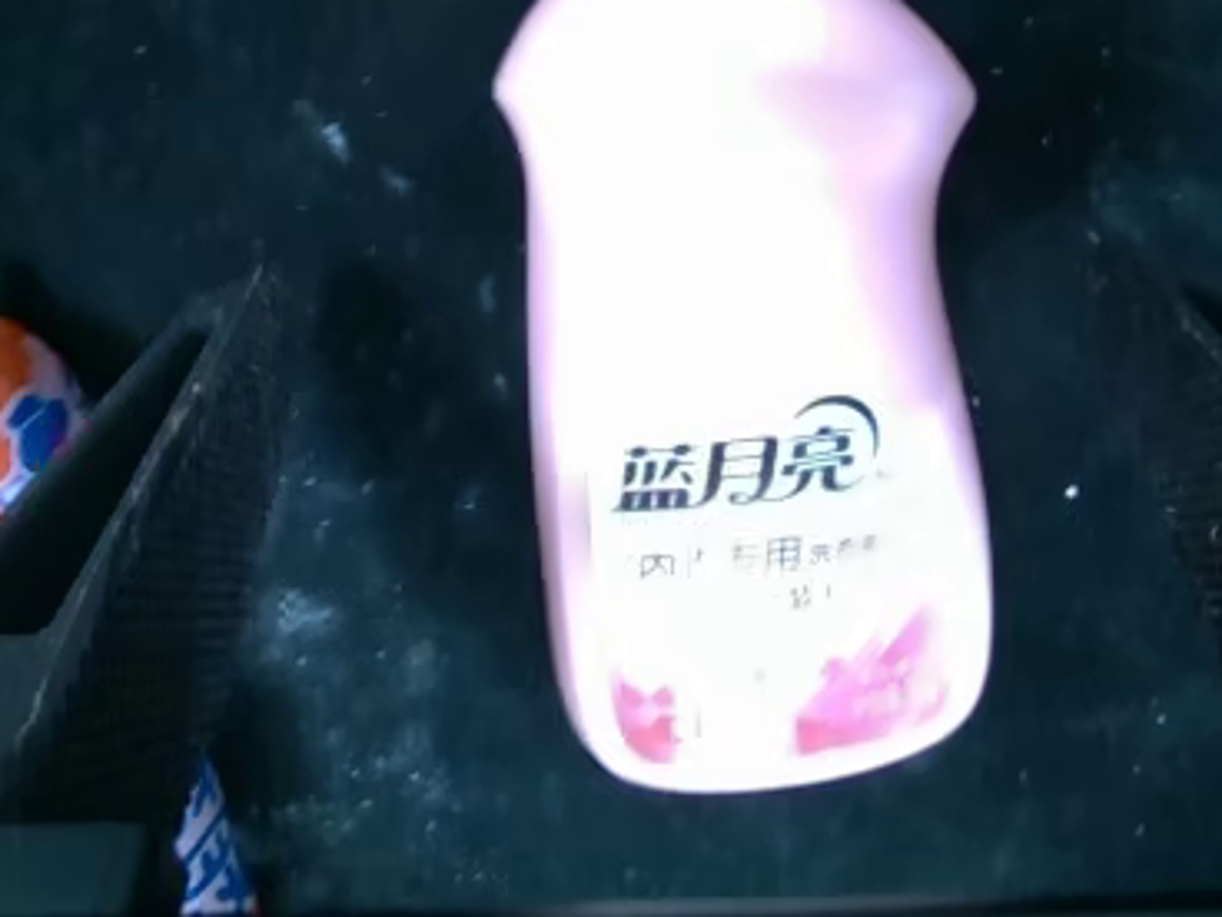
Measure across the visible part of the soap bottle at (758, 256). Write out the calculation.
Actual size: about 4.5 cm
Opposite edges: (528, 265), (933, 250)
Size in the image = sqrt((933 - 528)^2 + (265 - 250)^2) = 405 px
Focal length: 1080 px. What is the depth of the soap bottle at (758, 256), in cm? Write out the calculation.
Distance from the camera = focal length * actual size / size in the image = 1080 * 4.5 / 405 = 12.0 cm
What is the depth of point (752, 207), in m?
0.112
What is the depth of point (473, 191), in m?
0.134
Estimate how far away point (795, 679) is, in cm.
12.5
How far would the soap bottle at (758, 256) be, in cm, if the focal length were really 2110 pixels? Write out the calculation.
Distance from the camera = focal length * actual size / size in the image = 2110 * 4.5 / 405 = 23.4 cm
